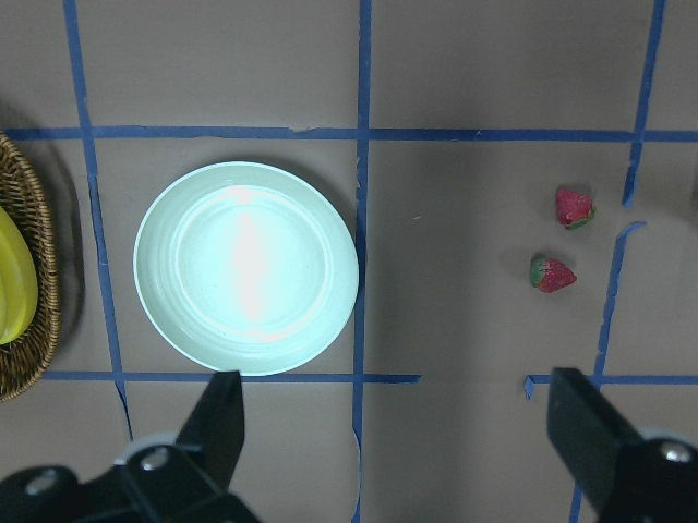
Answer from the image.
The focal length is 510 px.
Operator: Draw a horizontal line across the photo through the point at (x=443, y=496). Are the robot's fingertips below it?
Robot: No
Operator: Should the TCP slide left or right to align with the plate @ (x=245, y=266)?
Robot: left
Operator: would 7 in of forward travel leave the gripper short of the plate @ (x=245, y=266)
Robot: Yes
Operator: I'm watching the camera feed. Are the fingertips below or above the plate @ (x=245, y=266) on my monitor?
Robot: Below
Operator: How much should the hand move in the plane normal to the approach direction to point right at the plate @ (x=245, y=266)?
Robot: 4.7 in left, 1.2 in down
